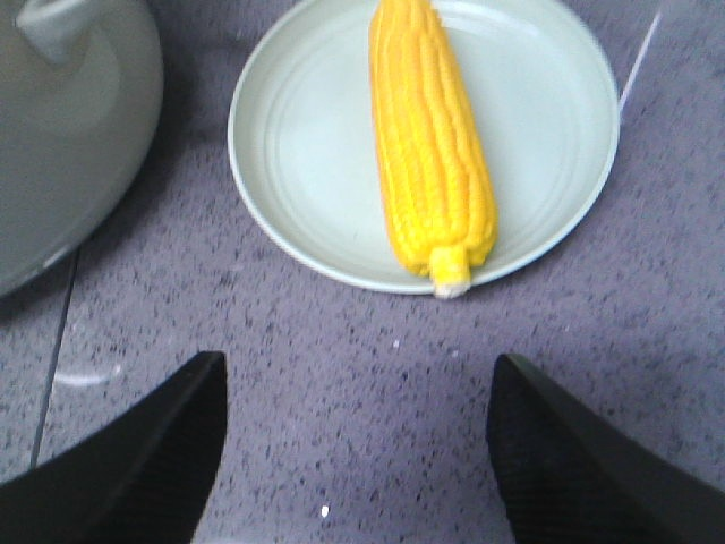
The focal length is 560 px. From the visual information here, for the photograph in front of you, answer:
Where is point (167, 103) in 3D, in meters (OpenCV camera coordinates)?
(-0.117, -0.090, 0.333)

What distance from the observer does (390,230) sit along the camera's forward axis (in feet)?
0.815

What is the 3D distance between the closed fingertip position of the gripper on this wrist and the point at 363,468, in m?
0.136

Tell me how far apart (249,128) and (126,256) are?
9.4cm

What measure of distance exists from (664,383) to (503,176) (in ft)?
0.393

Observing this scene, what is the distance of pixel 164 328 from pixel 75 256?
0.224 feet

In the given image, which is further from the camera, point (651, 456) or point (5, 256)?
point (5, 256)

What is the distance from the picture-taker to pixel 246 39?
0.347m

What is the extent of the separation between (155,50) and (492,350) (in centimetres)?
23.7

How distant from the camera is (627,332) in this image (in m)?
0.255

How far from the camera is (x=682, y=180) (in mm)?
281

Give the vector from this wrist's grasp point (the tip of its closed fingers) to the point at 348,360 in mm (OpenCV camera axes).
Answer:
(-7, 20, 140)

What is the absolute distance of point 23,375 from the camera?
0.276 meters

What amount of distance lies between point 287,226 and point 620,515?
224mm

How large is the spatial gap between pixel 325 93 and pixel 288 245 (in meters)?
0.104

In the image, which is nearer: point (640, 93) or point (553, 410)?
point (553, 410)

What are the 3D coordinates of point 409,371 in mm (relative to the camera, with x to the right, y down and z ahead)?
(21, 54, 256)

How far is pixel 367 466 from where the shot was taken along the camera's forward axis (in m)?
0.241

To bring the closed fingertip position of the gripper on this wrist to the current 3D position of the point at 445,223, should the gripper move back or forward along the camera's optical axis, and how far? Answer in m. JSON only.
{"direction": "forward", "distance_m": 0.109}

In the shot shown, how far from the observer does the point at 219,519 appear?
23.9 cm

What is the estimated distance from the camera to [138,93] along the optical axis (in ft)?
0.944

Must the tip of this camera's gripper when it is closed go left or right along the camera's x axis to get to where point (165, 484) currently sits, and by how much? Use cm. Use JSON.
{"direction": "left", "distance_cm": 3.0}

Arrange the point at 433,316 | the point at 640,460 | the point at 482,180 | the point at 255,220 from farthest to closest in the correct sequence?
the point at 255,220, the point at 433,316, the point at 482,180, the point at 640,460

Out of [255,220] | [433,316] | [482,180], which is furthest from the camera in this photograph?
[255,220]

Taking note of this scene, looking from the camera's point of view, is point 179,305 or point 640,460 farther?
point 179,305

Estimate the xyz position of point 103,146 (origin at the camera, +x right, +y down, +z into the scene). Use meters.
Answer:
(-0.125, -0.052, 0.269)

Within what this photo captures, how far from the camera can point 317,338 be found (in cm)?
26.6
